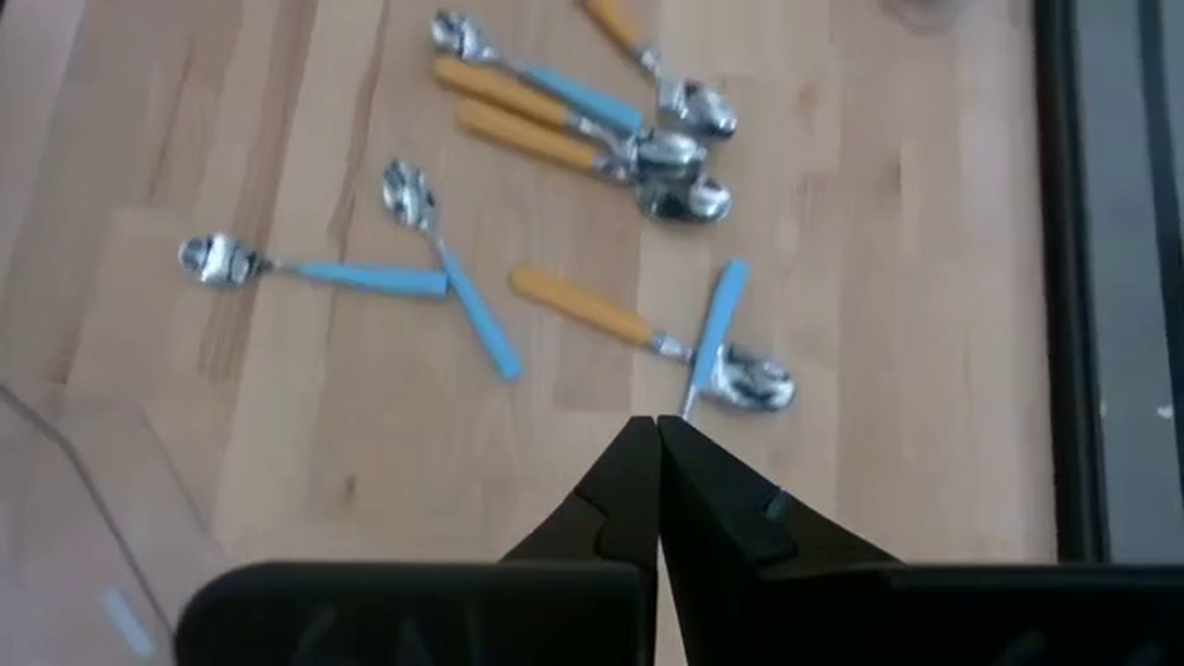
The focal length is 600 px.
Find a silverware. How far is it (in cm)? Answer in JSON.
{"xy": [409, 197], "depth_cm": 37.7}
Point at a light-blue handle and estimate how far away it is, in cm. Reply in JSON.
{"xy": [589, 100], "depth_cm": 40.5}
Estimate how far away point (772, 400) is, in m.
0.370
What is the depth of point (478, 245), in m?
0.385
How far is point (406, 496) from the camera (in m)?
0.353
